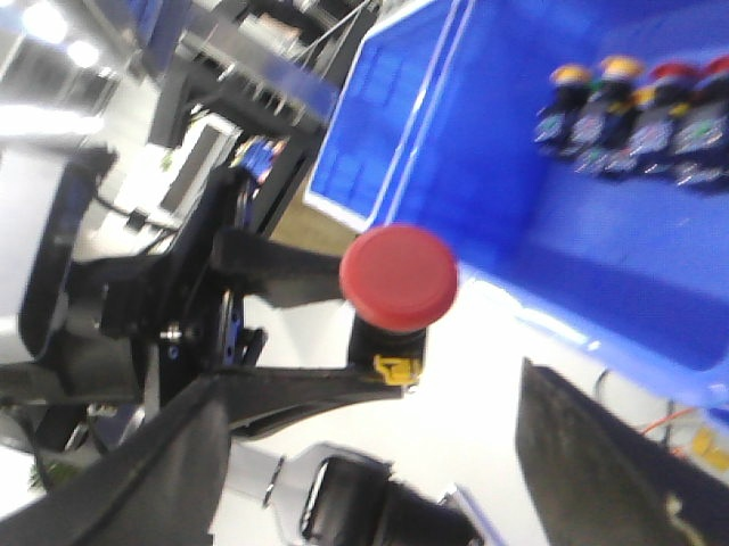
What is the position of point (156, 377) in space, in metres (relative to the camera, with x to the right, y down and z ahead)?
(-0.078, 0.045, 0.214)

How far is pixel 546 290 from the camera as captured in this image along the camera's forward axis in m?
0.582

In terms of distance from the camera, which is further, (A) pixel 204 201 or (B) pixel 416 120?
(B) pixel 416 120

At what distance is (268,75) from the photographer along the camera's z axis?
0.997m

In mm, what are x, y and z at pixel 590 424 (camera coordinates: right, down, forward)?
(36, 26, 88)

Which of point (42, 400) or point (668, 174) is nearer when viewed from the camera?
point (42, 400)

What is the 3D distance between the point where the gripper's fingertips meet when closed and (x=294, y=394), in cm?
9.2

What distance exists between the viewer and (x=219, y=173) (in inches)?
10.68

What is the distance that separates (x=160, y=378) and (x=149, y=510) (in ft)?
0.470

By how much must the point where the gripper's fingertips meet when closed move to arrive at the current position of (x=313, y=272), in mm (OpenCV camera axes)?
(-22, -27, 114)

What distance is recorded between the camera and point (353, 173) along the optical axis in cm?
104.4

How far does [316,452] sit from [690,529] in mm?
504

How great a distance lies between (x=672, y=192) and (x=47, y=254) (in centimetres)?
47.0

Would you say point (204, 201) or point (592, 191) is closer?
point (204, 201)

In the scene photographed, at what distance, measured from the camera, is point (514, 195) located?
0.634 meters

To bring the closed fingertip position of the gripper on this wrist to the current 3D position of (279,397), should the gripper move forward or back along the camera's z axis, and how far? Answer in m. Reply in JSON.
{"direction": "forward", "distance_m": 0.087}

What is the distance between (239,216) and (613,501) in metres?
0.218

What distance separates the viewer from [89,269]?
23.5cm

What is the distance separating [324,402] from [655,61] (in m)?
0.505

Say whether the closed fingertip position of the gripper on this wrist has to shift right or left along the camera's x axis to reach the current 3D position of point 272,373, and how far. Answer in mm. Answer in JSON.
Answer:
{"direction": "left", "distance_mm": 35}

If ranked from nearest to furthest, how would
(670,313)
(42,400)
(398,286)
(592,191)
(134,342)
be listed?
(398,286)
(134,342)
(42,400)
(670,313)
(592,191)

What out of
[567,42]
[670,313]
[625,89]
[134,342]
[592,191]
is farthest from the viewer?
[567,42]

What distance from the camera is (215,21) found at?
956 mm

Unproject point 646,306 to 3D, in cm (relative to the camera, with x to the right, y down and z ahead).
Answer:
(23.6, 3.9, 46.7)

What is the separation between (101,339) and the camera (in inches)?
8.44

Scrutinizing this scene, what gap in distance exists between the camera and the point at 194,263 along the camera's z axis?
0.793ft

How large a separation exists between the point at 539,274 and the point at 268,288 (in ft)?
1.395
